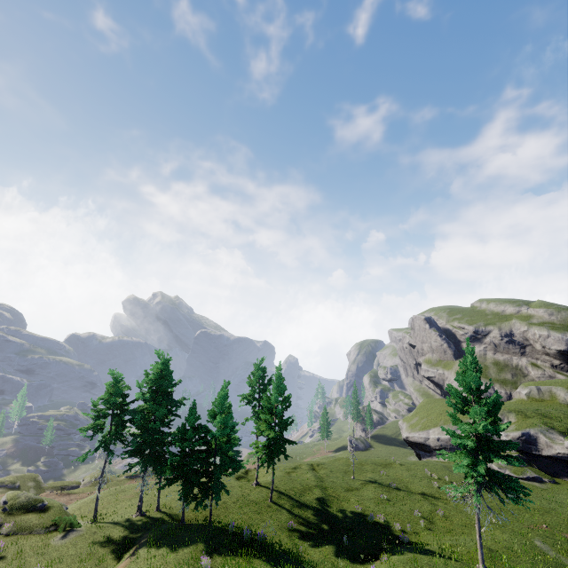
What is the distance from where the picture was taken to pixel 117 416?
25781 millimetres

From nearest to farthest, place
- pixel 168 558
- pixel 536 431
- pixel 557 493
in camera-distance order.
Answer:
pixel 168 558 → pixel 557 493 → pixel 536 431

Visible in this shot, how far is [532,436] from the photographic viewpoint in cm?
3988

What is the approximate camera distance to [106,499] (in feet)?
97.9

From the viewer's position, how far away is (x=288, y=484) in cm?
3225

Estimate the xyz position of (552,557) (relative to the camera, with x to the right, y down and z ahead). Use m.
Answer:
(21.28, 21.71, 22.52)

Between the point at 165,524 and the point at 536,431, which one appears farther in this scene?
the point at 536,431

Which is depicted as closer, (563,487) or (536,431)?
(563,487)

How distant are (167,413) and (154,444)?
263 centimetres

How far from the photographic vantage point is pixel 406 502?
30.0 m

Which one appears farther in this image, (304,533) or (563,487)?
(563,487)

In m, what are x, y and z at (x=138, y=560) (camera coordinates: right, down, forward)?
(-8.91, 16.87, 17.33)

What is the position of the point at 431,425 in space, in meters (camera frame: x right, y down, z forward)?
(26.21, 25.11, 50.38)

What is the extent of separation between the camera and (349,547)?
2262cm

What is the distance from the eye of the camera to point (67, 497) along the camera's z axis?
46125 mm

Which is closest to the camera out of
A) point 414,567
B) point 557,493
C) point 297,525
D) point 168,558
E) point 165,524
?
point 168,558

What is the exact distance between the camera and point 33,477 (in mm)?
48156

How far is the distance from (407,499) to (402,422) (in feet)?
95.9

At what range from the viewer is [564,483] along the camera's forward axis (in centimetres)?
3606

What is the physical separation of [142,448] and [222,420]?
8251 millimetres

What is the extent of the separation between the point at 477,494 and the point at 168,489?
98.8 feet

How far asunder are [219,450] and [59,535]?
12778 mm

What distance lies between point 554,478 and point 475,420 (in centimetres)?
2907
